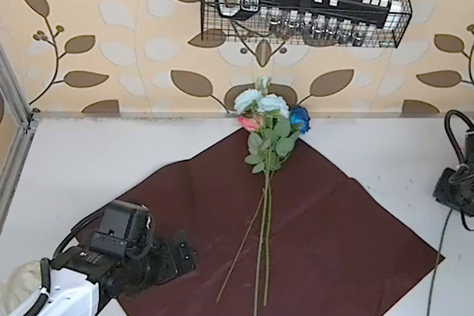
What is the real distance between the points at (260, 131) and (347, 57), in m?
0.259
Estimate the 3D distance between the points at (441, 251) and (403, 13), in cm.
47.0
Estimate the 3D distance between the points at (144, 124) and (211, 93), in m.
0.183
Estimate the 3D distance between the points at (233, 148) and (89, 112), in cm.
38.5
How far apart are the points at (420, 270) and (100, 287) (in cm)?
64.3
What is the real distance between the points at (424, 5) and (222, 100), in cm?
49.8
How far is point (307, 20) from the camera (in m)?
0.905
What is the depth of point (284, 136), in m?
1.118
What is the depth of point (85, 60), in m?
1.145
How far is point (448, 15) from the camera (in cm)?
105.2
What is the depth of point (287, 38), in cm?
111.5
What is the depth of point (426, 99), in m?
1.232
